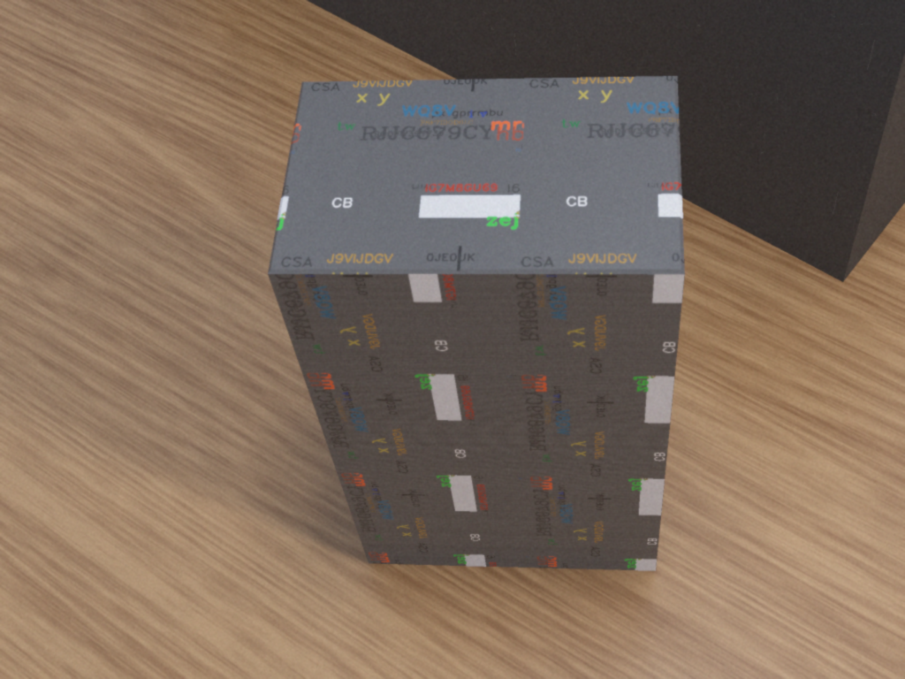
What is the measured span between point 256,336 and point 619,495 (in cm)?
17.3

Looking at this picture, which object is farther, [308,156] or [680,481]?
[680,481]

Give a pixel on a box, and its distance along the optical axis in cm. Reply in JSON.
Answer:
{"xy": [490, 311], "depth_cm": 31.2}

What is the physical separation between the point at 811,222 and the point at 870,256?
3.4 cm

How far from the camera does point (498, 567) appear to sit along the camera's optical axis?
0.437 meters

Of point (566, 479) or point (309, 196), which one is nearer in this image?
point (309, 196)

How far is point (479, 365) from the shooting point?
1.089 ft

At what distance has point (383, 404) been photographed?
13.84 inches

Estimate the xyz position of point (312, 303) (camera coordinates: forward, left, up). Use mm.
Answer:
(314, 34, 9)

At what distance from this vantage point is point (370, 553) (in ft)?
1.424

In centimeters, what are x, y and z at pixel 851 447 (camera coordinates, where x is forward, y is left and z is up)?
(45.0, -13.7, -3.7)

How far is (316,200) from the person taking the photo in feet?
1.033

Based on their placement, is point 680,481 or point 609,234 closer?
point 609,234

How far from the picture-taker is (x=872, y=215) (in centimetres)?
47.0

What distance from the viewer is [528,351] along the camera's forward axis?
0.325m

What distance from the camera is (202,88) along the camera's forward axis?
0.575 metres

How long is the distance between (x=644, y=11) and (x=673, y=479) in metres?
0.162

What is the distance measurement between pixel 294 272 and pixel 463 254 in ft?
0.130
